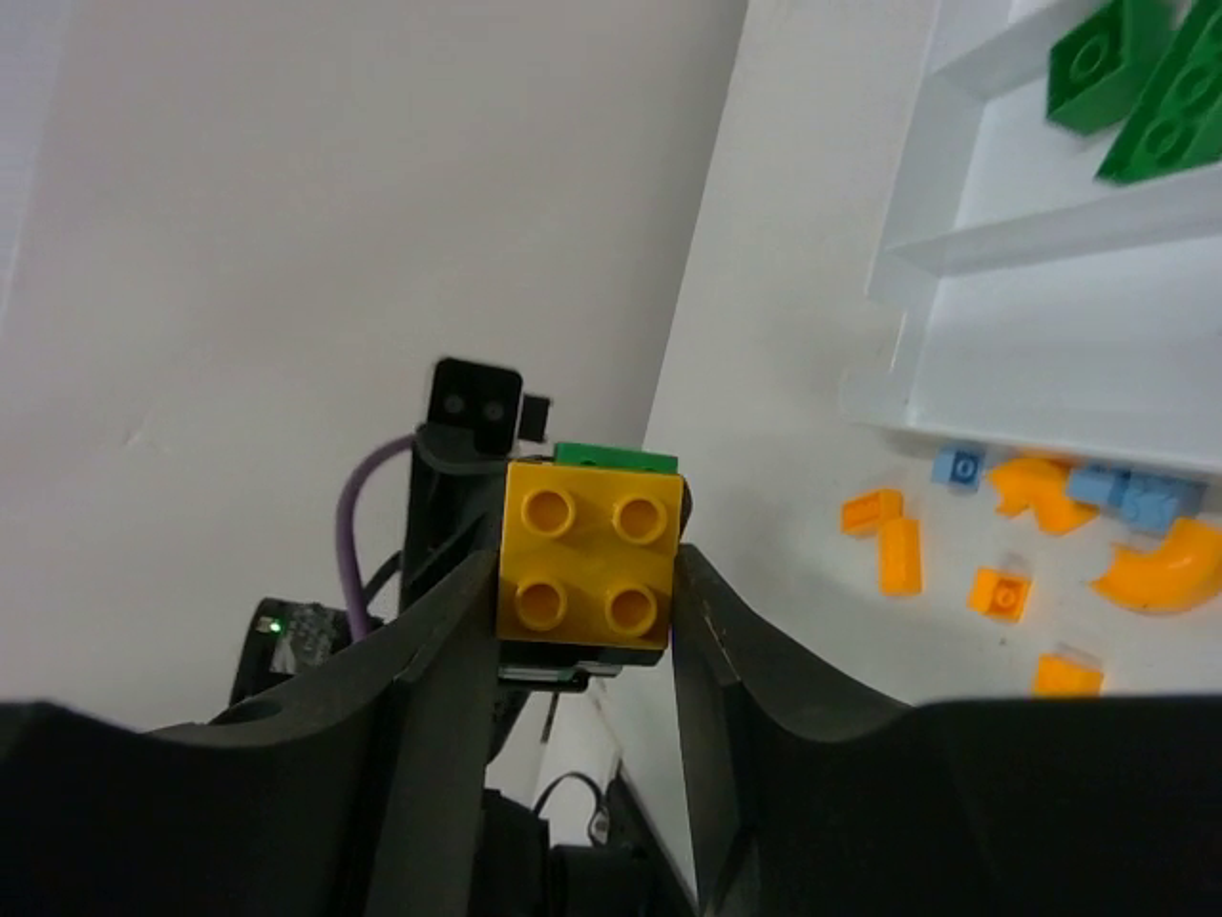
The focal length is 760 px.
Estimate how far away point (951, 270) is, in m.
0.328
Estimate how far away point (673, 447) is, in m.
0.636
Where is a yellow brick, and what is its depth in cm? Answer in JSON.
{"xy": [592, 533], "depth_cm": 13.1}
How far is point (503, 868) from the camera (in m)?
0.435
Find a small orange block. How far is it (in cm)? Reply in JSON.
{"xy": [867, 511], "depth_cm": 34.4}
